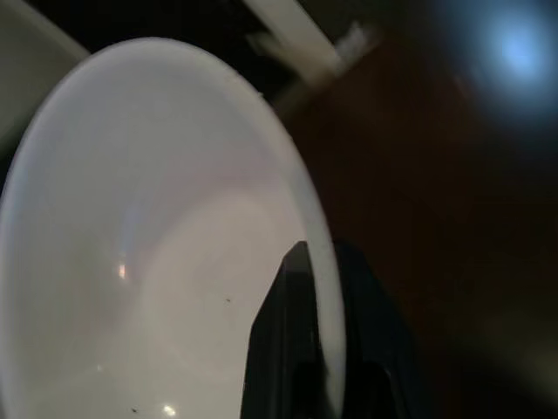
(1) I need to know which of the point at (x=221, y=83) and the point at (x=31, y=140) is farther from the camera.
Solution: the point at (x=31, y=140)
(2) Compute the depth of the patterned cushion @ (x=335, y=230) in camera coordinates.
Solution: I can't answer that: there isn't a patterned cushion in the photo.
(3) Find a plate and give the pixel.
Solution: (x=147, y=253)
